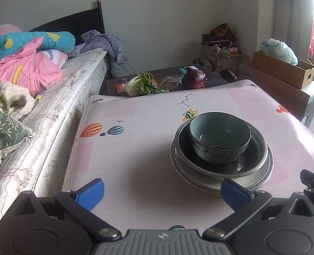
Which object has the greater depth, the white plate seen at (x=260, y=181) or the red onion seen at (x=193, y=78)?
red onion

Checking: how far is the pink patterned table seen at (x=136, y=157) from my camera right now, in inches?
15.1

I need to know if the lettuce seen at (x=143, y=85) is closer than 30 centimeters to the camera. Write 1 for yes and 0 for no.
0

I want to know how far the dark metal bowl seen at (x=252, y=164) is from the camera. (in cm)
27.3

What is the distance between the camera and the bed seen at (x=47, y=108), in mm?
516

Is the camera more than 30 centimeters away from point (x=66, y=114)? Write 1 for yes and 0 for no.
1

